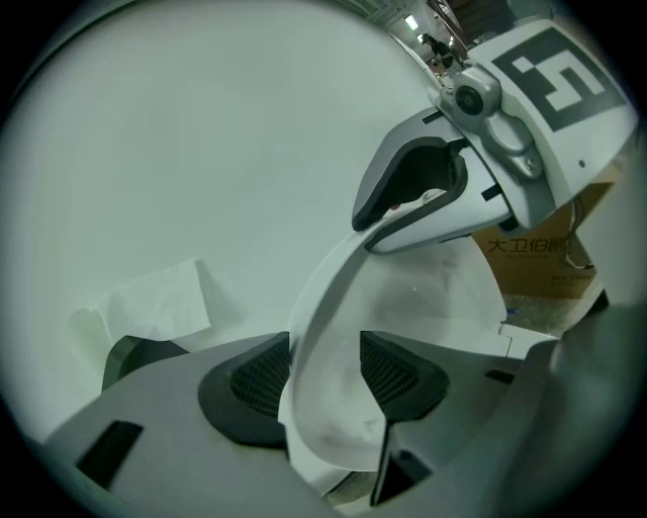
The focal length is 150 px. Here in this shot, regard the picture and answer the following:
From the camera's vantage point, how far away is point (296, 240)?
268 mm

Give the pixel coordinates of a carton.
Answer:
[532,264]

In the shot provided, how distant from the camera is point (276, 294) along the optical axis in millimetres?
251

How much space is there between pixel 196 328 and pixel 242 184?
22.3 cm

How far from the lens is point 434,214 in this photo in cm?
7.4

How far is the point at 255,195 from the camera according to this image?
228 millimetres

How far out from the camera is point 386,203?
116 millimetres

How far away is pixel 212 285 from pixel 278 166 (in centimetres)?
22.8

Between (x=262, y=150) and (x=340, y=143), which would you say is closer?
(x=262, y=150)

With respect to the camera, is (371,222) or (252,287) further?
(252,287)

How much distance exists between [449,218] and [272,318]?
26.9 centimetres

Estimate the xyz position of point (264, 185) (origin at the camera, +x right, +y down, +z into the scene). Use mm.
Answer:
(-101, -123, 234)

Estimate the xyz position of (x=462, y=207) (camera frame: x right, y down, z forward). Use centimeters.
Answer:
(7.5, -2.8, 6.5)

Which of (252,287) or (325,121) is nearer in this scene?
(252,287)

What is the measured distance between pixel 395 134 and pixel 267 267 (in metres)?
0.238

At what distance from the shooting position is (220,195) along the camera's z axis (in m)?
0.200

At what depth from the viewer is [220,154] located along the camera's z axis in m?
0.193

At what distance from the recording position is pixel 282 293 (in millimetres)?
256
